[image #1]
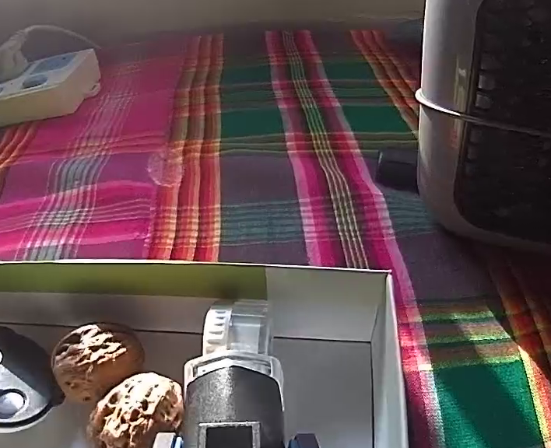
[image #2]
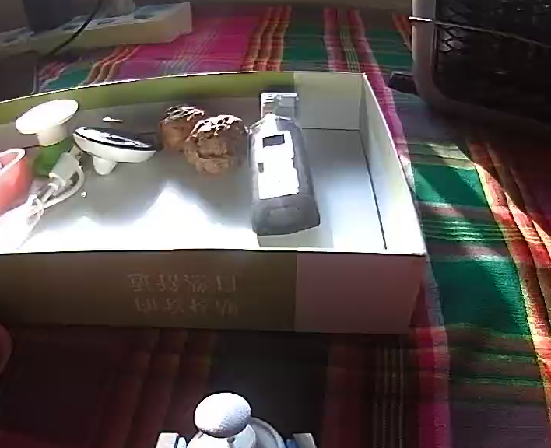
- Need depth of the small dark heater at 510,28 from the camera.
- 23.6 centimeters from the camera.
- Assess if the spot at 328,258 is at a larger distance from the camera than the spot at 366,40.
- no
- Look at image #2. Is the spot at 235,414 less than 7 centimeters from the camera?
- no
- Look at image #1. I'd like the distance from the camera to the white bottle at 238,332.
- 13.4 centimeters or so.
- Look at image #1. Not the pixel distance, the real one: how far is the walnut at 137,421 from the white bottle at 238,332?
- Approximately 3.8 centimeters.
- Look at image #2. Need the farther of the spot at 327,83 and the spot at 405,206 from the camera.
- I think the spot at 327,83.
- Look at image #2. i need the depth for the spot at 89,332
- I'd say 15.8 centimeters.
